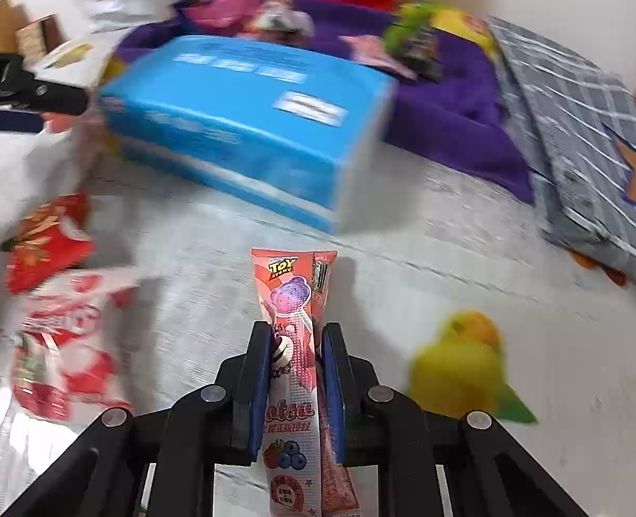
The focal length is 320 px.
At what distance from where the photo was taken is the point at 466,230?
6.97 inches

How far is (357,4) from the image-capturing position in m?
0.294

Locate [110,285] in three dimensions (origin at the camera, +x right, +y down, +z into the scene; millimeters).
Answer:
(-91, 13, 122)

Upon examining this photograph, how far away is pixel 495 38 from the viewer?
257 mm

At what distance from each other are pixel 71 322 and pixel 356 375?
0.372 ft

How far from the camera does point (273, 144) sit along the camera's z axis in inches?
4.89

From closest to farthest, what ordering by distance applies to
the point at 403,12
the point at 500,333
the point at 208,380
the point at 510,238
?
the point at 208,380, the point at 500,333, the point at 510,238, the point at 403,12

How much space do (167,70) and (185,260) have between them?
0.107 meters

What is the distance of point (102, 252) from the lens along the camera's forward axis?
0.148m

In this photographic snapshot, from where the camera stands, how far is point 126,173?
17.7 centimetres

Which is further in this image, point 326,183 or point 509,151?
point 509,151

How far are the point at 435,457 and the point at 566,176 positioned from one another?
19.1 cm

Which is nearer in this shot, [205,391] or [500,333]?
[205,391]

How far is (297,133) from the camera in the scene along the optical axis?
123 millimetres

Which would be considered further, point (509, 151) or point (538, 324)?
point (509, 151)

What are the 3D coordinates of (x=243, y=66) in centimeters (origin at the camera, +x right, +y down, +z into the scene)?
(-3.7, -9.9, 14.3)

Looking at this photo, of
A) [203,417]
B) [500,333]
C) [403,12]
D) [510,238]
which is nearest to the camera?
[203,417]

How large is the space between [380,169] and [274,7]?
0.155 metres

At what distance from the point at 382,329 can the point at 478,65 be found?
0.898ft

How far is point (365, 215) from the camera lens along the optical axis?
175mm

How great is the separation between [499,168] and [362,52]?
0.147 metres

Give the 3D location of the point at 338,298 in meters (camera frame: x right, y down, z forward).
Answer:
(0.009, 0.019, 0.149)

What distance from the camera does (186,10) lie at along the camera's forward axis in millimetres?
217
